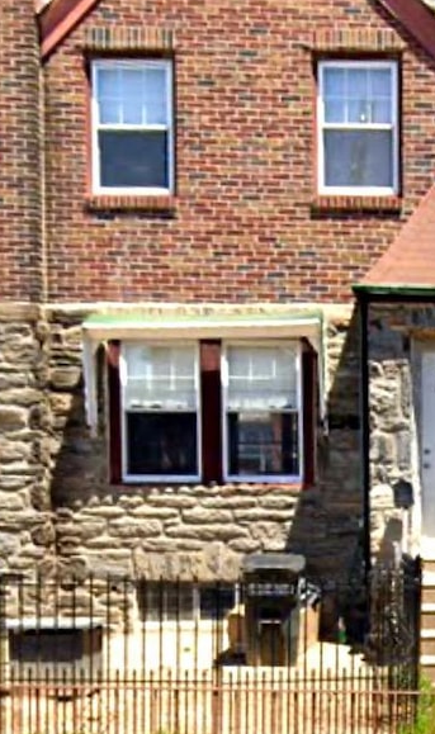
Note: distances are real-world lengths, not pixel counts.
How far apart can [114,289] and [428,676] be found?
5539mm

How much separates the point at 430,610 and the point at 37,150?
22.0 feet

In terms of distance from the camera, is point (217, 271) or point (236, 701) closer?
point (236, 701)

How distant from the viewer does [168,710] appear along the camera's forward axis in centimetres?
806

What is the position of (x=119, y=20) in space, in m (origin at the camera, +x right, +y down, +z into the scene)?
(-1.17, -4.17, 11.96)

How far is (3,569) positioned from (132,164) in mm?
5075

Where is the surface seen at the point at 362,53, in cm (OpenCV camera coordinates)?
(175, -380, 1223)

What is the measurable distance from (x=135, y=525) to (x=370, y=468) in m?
2.89

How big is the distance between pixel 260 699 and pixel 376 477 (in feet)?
12.4

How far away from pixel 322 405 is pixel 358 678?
13.7 ft

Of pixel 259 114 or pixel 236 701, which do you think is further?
pixel 259 114

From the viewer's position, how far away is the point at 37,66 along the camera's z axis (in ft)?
38.6

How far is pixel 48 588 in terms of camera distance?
11.7 metres

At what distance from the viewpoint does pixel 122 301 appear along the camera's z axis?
39.8ft

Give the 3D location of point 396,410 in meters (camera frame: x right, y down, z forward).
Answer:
(1.92, 0.46, 11.10)

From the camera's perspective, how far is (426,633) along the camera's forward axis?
1019 centimetres

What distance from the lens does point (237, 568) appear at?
39.1 feet

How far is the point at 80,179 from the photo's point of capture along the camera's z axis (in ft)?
39.5

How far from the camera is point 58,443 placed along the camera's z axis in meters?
12.0

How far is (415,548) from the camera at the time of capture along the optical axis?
37.3 ft
